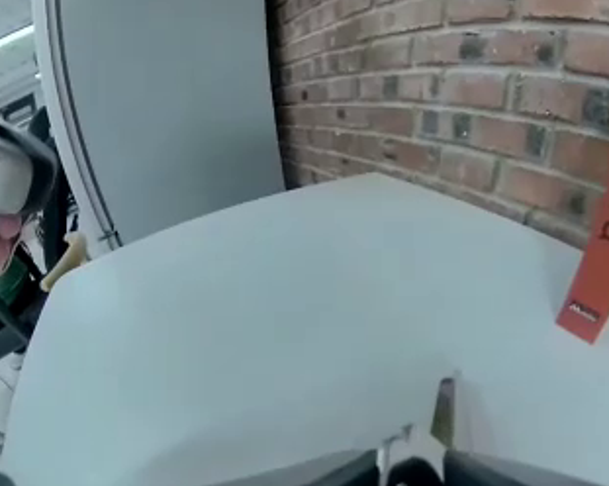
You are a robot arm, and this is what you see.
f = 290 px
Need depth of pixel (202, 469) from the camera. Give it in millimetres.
146 millimetres
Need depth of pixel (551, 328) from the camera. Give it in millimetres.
170 millimetres
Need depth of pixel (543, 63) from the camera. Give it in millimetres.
263 millimetres
